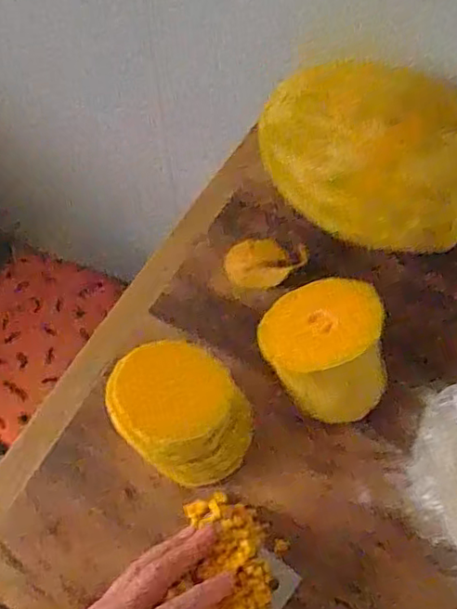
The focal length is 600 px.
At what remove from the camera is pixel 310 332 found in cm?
46.4

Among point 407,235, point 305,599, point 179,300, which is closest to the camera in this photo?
point 305,599

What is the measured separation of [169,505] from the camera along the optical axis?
17.85 inches

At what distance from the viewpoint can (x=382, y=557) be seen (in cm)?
43.8

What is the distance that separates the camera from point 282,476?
46.4 centimetres

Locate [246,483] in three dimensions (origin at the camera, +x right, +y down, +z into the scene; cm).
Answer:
(1.4, 13.7, 45.9)

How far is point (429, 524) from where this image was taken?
438 millimetres

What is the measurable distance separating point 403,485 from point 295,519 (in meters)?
0.09

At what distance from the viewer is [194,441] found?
431mm

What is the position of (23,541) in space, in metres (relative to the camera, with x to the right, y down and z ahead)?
(-0.150, 0.174, 0.442)

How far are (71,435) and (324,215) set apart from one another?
0.27 meters

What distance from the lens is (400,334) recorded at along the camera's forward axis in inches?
19.99

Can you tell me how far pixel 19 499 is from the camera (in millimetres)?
456

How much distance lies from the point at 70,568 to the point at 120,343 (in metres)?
0.18

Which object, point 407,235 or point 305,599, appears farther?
point 407,235

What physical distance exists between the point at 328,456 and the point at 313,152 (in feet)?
0.78

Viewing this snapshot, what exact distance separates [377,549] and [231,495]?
4.49 inches

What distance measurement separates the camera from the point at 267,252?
544mm

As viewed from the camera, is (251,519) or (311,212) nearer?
(251,519)

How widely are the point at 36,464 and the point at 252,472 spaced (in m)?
0.17

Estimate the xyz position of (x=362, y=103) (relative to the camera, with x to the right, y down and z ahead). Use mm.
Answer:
(98, -147, 442)

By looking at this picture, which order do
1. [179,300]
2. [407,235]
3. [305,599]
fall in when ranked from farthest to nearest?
[179,300] → [407,235] → [305,599]
